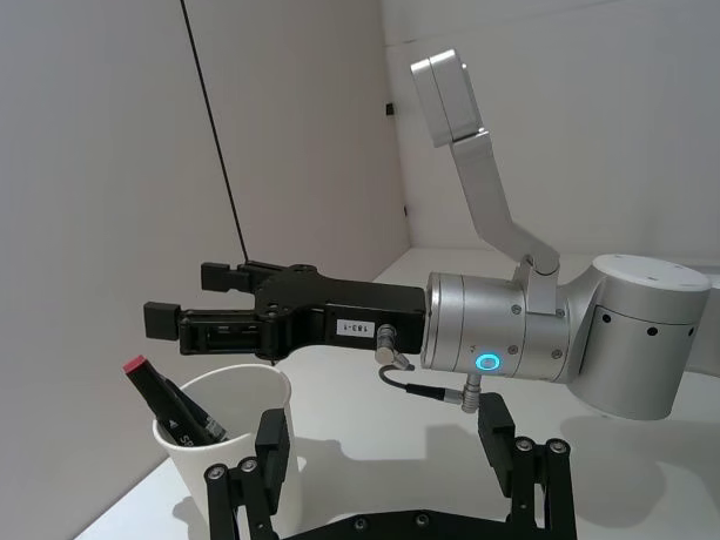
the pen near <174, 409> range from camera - 307 millimetres
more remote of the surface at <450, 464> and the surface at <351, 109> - The surface at <351, 109>
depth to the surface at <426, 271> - 751 millimetres
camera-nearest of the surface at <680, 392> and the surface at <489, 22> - The surface at <680, 392>
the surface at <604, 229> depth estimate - 683 millimetres
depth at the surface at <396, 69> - 727 millimetres
